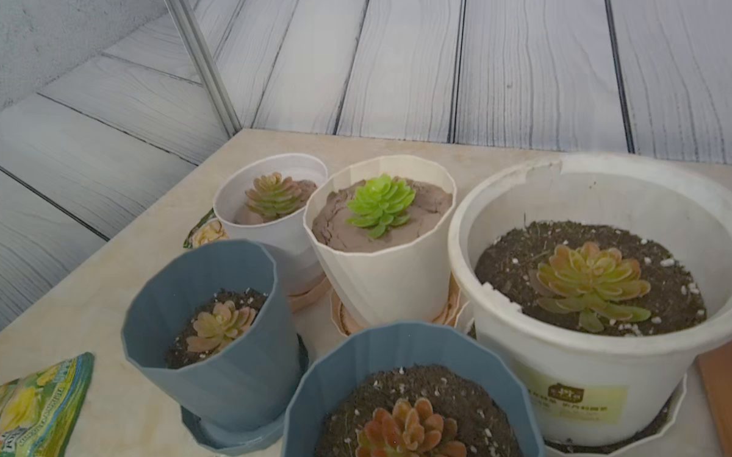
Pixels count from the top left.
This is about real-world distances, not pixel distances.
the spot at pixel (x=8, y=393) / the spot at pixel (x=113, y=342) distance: 0.119 meters.
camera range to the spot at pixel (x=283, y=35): 0.728 meters.
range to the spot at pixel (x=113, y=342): 0.487 meters.
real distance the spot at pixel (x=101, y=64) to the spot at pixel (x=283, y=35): 0.322 meters.
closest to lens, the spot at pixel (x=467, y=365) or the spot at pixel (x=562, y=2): The spot at pixel (x=467, y=365).
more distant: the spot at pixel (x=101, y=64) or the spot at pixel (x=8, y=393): The spot at pixel (x=101, y=64).
